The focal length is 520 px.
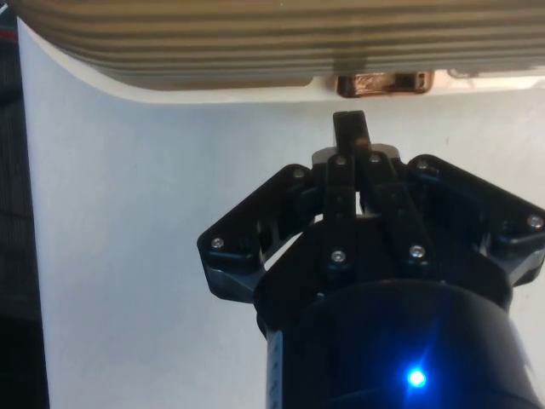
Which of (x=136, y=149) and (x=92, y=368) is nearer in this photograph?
(x=136, y=149)

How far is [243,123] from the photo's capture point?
1.351 feet

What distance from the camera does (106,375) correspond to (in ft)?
1.708

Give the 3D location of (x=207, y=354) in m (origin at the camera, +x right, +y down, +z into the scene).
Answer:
(-0.065, 0.136, 0.502)

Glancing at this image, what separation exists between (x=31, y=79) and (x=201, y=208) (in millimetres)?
167

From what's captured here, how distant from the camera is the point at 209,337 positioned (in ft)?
1.621

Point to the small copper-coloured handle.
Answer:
(380, 84)

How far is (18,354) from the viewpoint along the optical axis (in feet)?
5.231

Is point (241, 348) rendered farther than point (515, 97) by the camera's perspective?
Yes

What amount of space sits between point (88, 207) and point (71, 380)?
7.65 inches

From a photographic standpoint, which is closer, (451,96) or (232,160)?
(451,96)

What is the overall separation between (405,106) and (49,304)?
367 millimetres

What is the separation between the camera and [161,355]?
1.661ft

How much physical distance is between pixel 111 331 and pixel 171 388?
0.085 meters

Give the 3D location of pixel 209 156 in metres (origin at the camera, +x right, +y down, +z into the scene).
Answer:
(-0.053, -0.047, 0.424)

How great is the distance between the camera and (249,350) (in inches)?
19.53

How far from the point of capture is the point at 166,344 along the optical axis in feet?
1.642

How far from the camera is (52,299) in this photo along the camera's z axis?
1.610 feet
